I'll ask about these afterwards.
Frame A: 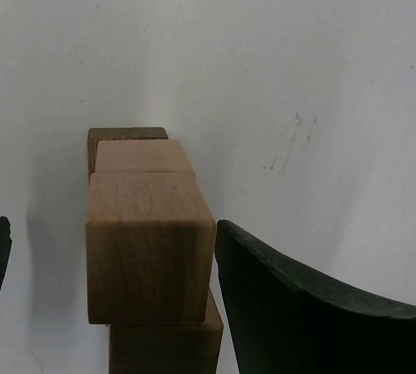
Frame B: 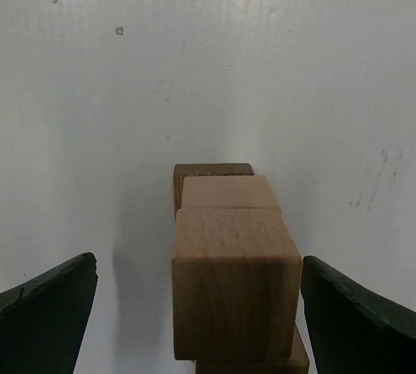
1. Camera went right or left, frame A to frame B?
Left
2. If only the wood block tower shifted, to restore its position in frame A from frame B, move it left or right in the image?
Left
